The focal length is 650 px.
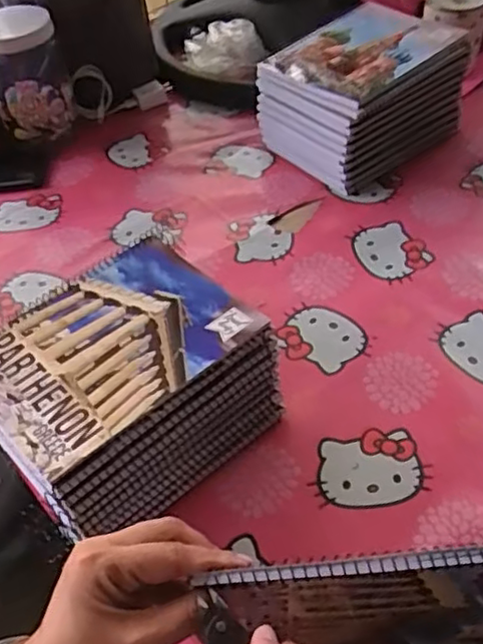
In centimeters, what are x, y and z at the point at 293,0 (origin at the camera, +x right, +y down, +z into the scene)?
(7.5, -46.9, 97.6)

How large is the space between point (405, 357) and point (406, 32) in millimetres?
408

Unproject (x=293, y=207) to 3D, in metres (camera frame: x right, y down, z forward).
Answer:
(0.059, -0.130, 0.753)

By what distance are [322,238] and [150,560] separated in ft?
1.53

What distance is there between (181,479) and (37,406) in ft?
0.41

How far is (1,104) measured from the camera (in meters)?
0.82

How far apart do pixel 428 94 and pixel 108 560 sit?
25.38 inches

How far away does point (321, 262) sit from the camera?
692 mm

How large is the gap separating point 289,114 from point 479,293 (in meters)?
0.30

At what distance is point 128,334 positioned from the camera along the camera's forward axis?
49.3cm

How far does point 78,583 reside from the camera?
0.31 meters

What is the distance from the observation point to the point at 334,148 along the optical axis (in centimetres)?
73.1

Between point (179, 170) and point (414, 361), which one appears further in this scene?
point (179, 170)

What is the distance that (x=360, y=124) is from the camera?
2.319ft

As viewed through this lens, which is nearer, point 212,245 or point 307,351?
point 307,351

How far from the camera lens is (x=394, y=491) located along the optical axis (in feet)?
1.67

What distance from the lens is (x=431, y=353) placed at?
23.55 inches

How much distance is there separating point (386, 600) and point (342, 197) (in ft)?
1.64

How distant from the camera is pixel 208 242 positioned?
2.362ft

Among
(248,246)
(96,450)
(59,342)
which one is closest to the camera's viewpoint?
(96,450)

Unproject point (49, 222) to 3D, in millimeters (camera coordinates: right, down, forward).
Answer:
(-229, -118, 774)

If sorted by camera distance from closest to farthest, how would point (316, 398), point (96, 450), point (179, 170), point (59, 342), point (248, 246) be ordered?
point (96, 450) < point (59, 342) < point (316, 398) < point (248, 246) < point (179, 170)

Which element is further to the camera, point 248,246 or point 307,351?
point 248,246
